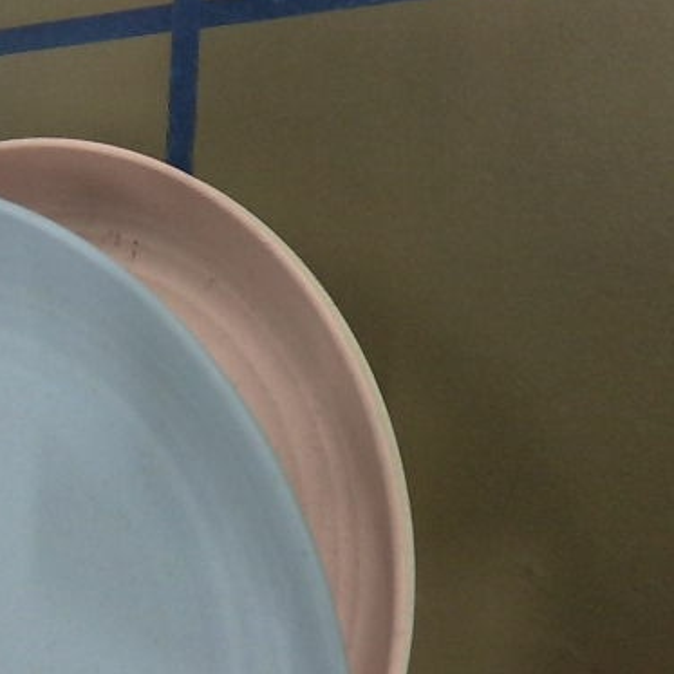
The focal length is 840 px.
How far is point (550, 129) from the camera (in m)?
0.229
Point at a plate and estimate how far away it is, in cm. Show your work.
Position in the image: (210, 261)
Edges: (35, 140), (413, 575)
Size in pixels = √((413 - 35)² + (575 - 140)²) = 576 px
Real size ≈ 15.5 cm
Depth = focal length × real size / size in pixels = 840 × 15.5 / 576 = 22.6 cm
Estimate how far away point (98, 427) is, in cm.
19.1
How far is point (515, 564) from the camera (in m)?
0.218
